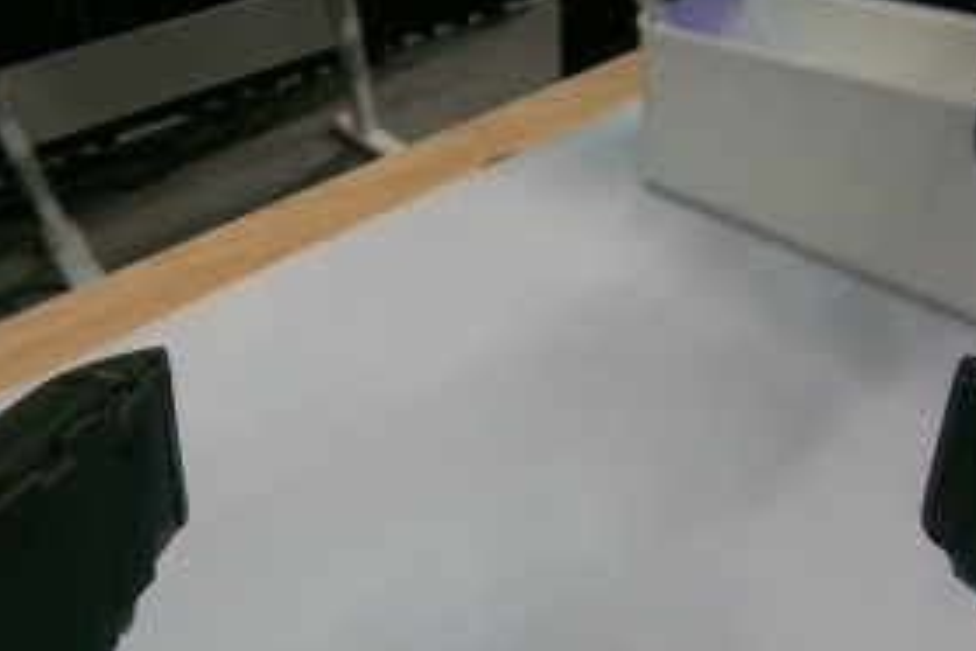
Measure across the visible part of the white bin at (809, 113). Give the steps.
Real span: about 13.6 cm
Edge pixels: (908, 291), (960, 16)
Apparent span = sqrt((960 - 908)^2 + (291 - 16)^2) = 280 px
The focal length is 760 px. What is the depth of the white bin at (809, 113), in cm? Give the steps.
Distance from the camera = focal length * real span / apparent span = 760 * 13.6 / 280 = 36.9 cm
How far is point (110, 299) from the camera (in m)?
0.436
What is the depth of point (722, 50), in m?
0.358
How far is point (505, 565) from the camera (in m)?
0.263
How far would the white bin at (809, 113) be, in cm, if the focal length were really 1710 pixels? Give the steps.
Distance from the camera = focal length * real span / apparent span = 1710 * 13.6 / 280 = 83.1 cm
